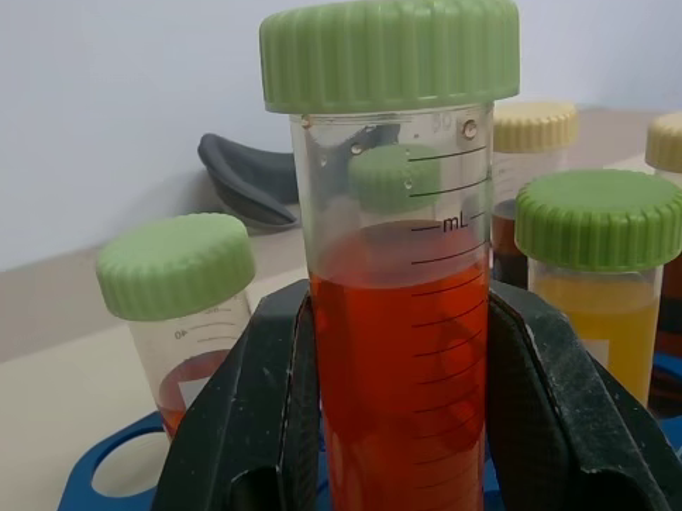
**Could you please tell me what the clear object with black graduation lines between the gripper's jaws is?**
A capped plastic sample tube

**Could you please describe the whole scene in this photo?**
A dark gripper holds a clear, capped tube partly filled with red liquid, with measurement lines marked on its side. Other capped tubes holding liquids of various colours stand around it, some with green lids and some with cream ones. Blue rack-like parts are visible low in the view, and a dark curved object lies in the background near a pale wall.

**Quick one: the surface at (550, 313) or the pale-green cap located at (176, 266), which is farther out from the camera? Answer in a sentence.**
Seen from the camera, of the pale-green cap located at (176, 266) and the surface at (550, 313) the further one is the pale-green cap located at (176, 266).

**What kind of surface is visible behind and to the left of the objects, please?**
A pale, beige-looking tabletop

